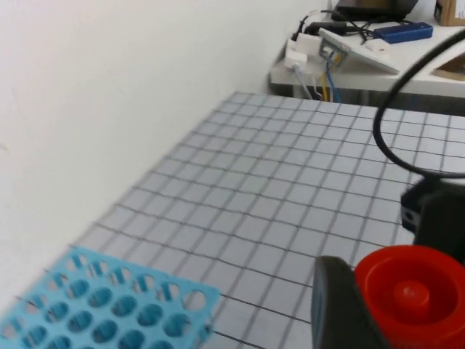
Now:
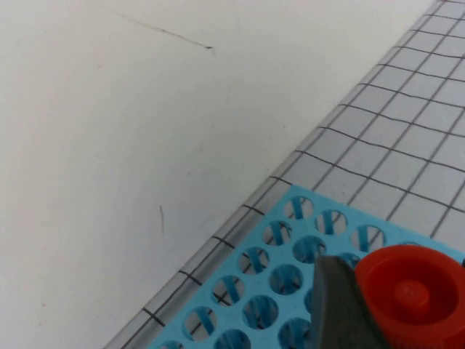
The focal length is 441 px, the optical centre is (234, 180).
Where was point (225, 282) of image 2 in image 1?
[10, 323]
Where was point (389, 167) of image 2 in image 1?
[158, 231]
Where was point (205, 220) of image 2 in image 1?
[6, 284]
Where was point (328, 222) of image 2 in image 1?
[95, 270]
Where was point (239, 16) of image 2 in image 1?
[28, 125]
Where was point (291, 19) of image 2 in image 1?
[77, 126]
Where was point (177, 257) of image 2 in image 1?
out of view
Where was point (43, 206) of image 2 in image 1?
out of view
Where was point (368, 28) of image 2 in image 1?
[150, 132]
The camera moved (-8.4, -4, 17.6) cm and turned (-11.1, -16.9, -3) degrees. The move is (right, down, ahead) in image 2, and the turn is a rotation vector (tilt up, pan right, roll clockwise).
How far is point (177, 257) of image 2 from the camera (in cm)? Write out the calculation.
Same point in image 1: out of view, so can't triangulate
Depth by eye ≈ 45.7 cm
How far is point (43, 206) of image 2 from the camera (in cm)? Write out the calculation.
Same point in image 1: out of view, so can't triangulate
Depth by eye ≈ 32.6 cm
